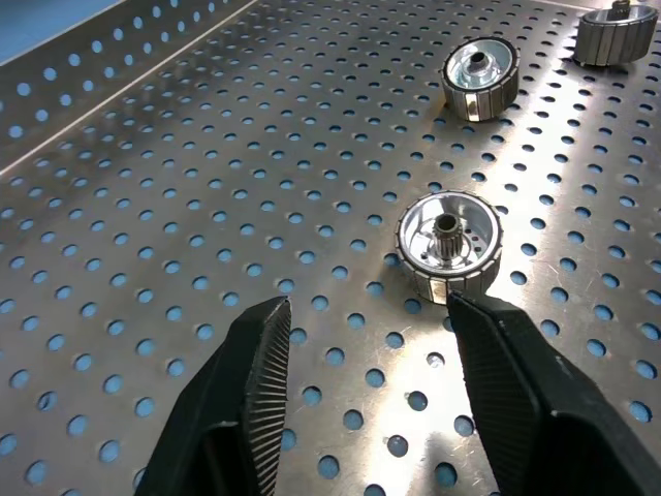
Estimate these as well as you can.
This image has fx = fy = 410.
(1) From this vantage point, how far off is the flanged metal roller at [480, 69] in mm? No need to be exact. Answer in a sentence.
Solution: The flanged metal roller at [480, 69] sits 227 millimeters from the camera.
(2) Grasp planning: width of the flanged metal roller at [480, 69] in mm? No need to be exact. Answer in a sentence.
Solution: The span of the flanged metal roller at [480, 69] from edge to edge is 41 millimeters.
